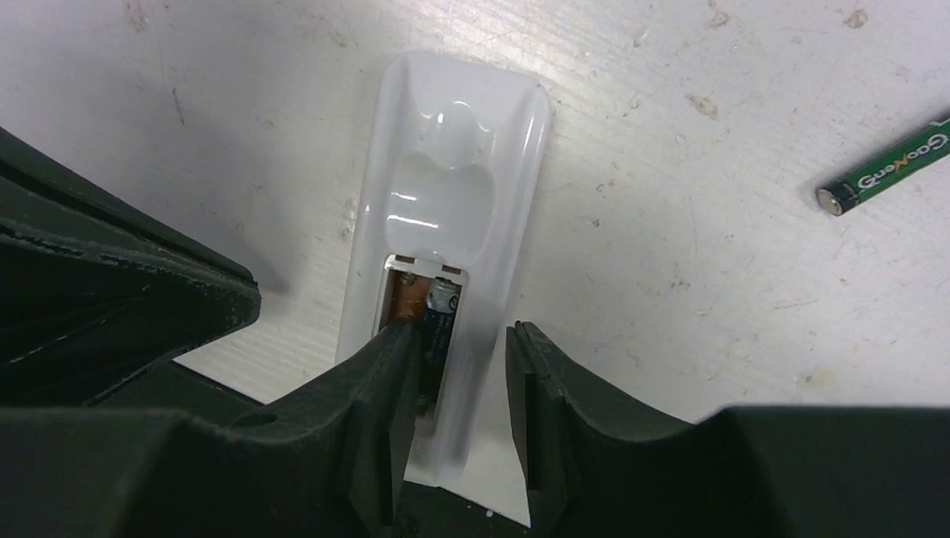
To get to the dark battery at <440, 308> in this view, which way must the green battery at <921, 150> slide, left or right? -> left
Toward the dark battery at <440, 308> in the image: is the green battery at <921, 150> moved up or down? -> down
